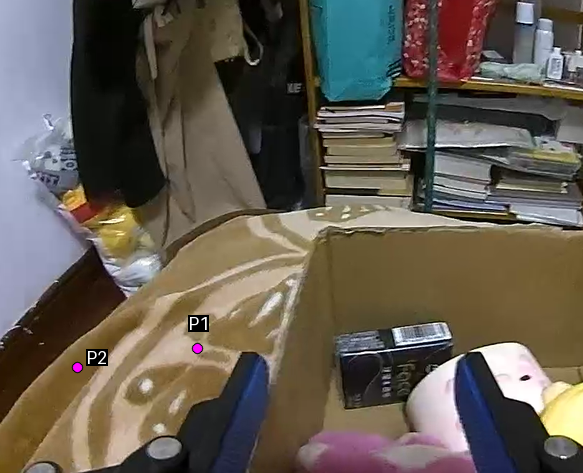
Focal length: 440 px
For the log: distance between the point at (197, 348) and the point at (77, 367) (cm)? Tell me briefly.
~13.3 cm

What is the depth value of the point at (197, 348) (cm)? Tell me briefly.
The point at (197, 348) sits about 33.4 cm away.

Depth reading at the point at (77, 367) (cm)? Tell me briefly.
Approximately 36.3 cm.

